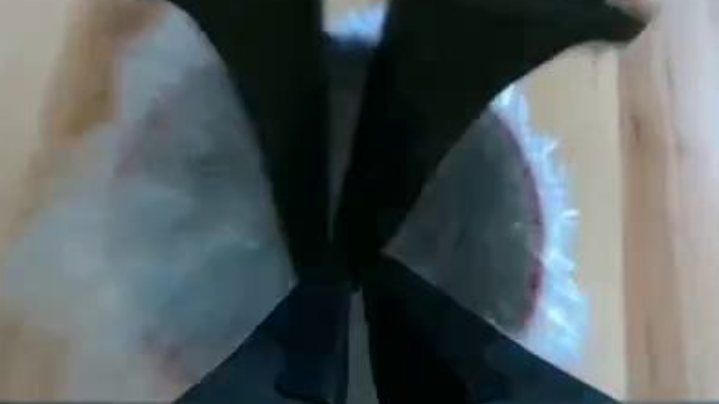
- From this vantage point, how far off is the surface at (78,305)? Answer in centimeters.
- The surface at (78,305) sits about 16.2 cm away.
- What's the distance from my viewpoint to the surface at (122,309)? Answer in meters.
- Maybe 0.160 m.
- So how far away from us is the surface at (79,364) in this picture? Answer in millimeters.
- Maybe 163 mm.
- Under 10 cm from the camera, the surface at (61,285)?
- no
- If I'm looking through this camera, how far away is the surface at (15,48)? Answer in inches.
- Maybe 7.4 in.
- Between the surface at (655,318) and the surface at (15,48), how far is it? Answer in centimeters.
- Looks like 22.4 cm.
